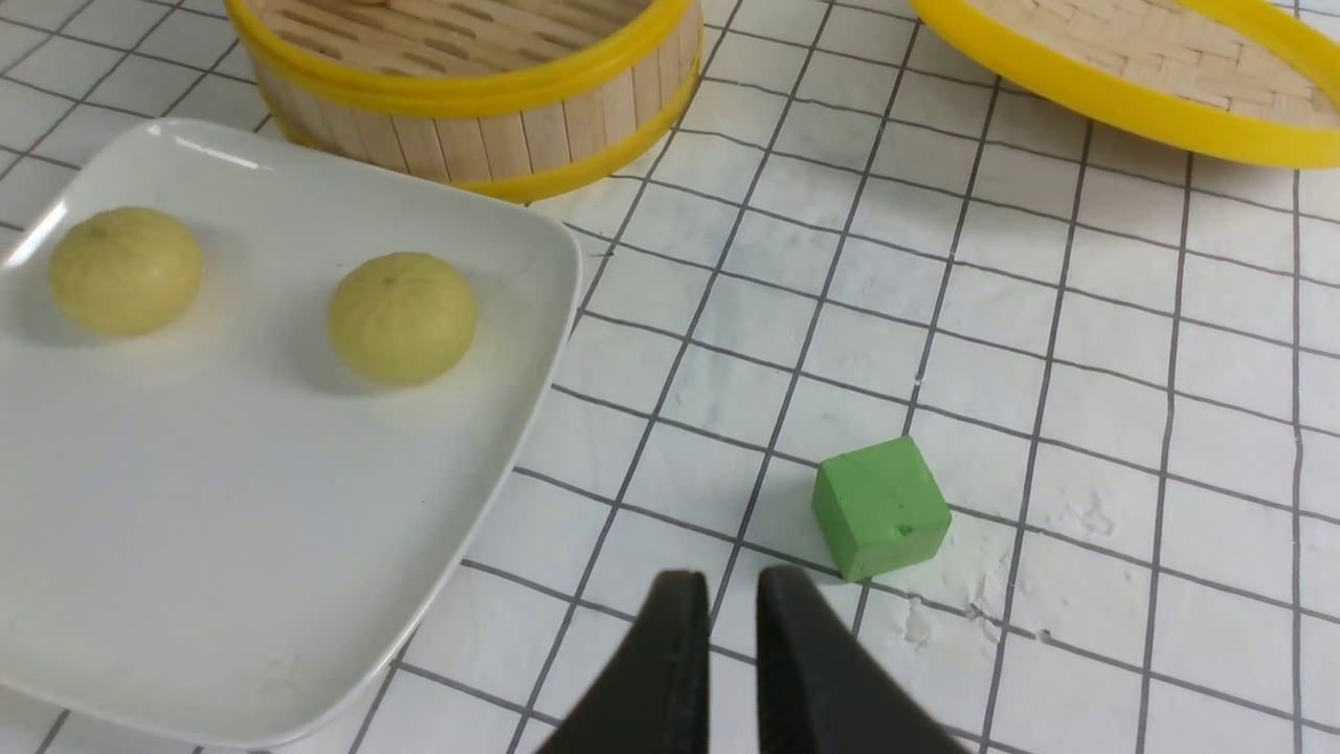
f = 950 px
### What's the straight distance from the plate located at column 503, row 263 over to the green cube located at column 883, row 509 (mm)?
Approximately 193 millimeters.

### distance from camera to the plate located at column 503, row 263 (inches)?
Approximately 15.9 inches.

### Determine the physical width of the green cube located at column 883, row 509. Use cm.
Approximately 4.3 centimeters.

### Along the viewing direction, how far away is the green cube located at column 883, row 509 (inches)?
Approximately 12.1 inches.

